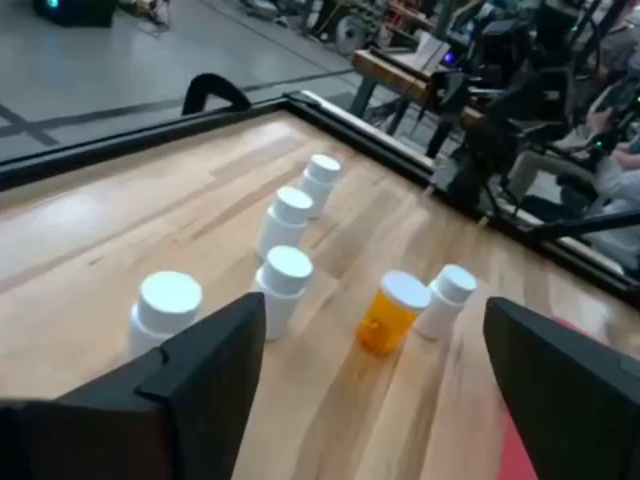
Of the pair the spot at pixel (142, 28) and the spot at pixel (222, 287), the one farther out is the spot at pixel (142, 28).
From the lens, the spot at pixel (255, 150) is about 63.1 centimeters away.
Relative to the camera, the spot at pixel (339, 79) sits at a depth of 485.7 centimeters.
The estimated distance from the spot at pixel (255, 150) to the spot at pixel (296, 232) is 25.6 centimeters.
